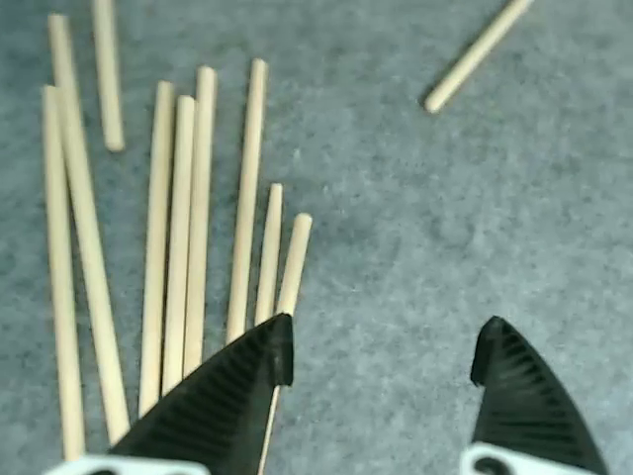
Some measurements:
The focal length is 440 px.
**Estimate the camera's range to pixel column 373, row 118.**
Somewhere near 17.0 centimetres.

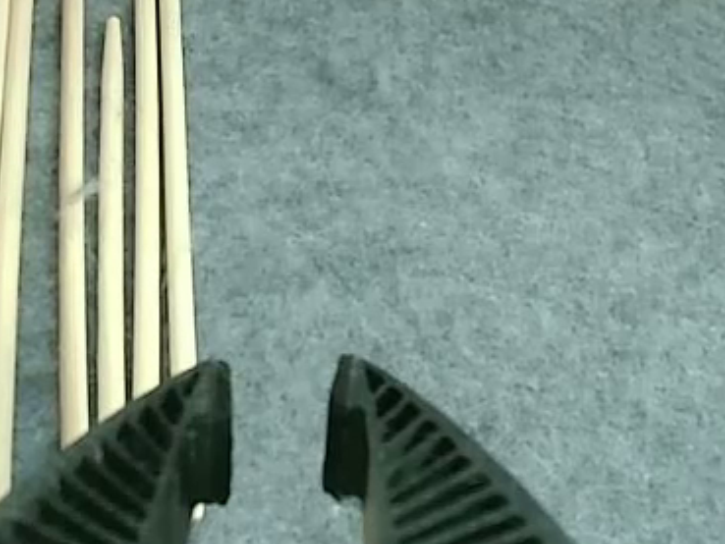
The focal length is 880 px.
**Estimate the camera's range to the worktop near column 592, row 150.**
Somewhere near 27.1 centimetres.

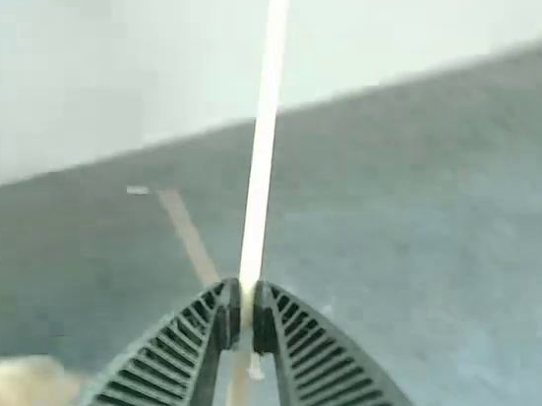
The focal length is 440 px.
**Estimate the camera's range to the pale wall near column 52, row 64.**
Somewhere near 44.3 centimetres.

